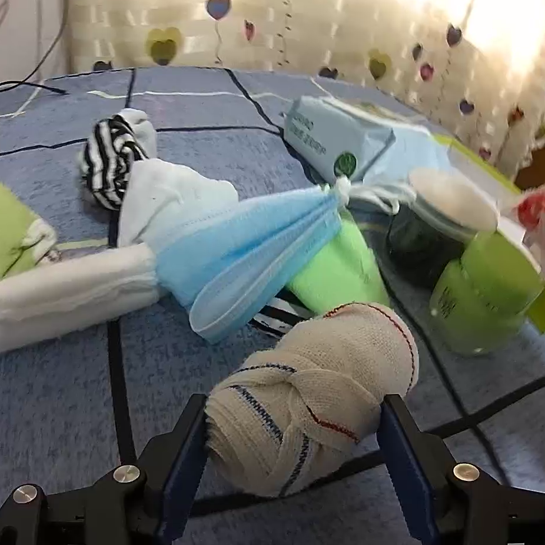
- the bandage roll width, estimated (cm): 4
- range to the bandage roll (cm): 10
